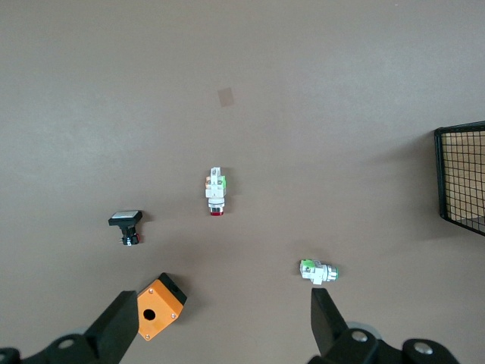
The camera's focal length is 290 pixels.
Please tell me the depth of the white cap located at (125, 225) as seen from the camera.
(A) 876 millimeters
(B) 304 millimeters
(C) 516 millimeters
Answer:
C
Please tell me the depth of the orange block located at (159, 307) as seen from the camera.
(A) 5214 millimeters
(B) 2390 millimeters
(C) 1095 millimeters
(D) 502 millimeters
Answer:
D
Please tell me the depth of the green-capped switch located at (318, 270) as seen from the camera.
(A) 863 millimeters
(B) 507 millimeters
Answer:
B
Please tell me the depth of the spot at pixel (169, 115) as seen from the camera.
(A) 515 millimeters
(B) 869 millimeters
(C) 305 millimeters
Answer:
A
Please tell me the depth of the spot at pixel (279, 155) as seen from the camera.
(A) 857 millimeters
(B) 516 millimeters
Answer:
B
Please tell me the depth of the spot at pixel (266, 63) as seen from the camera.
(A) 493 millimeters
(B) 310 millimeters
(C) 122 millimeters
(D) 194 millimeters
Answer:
A
